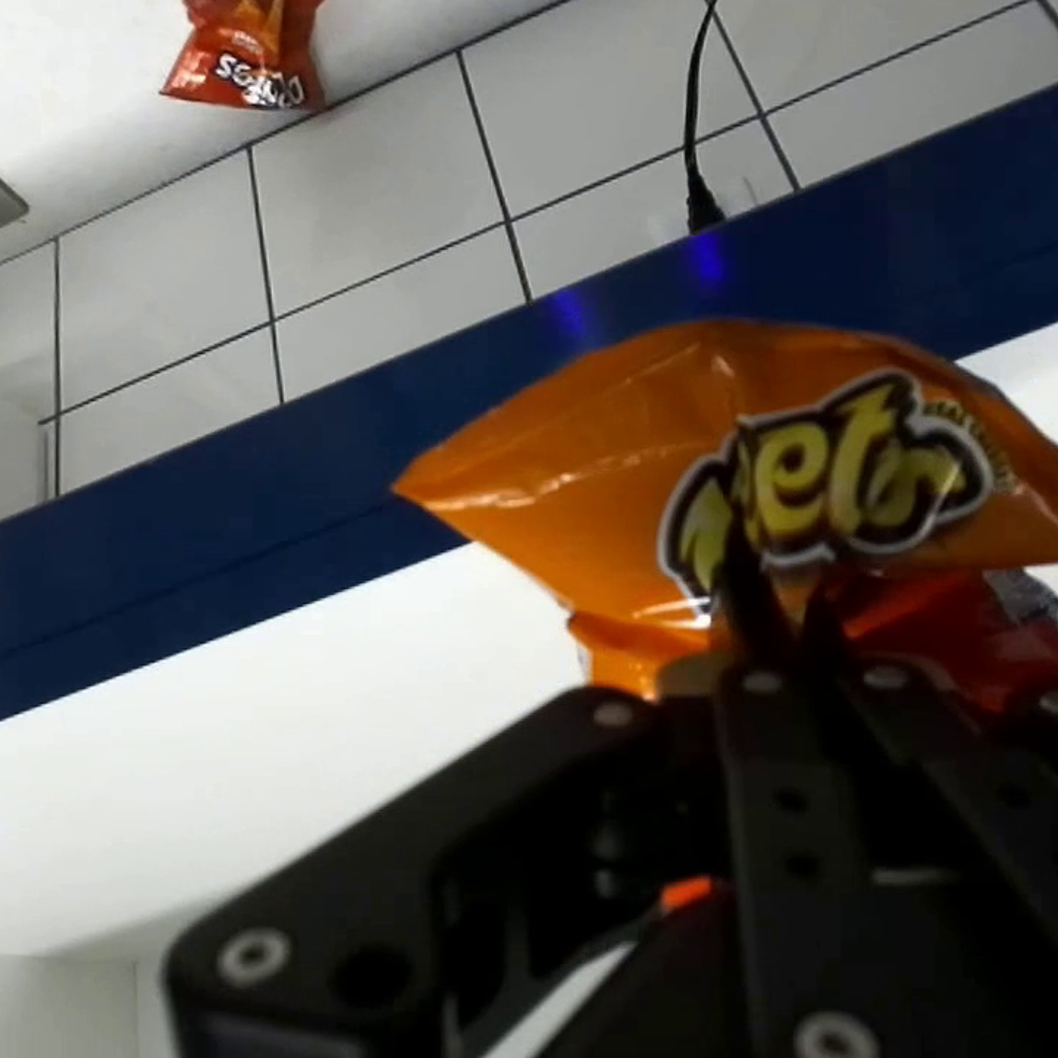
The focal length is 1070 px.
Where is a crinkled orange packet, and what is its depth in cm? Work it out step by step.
Position in the image: (816, 435)
Edges: (726, 321), (805, 603)
Apparent span = √((805 - 726)² + (603 - 321)²) = 293 px
Physical span ≈ 4.1 cm
Depth = focal length × physical span / apparent span = 1070 × 4.1 / 293 = 15.0 cm
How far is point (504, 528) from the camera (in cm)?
15.6
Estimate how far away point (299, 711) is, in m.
0.37
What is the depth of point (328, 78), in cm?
90.0
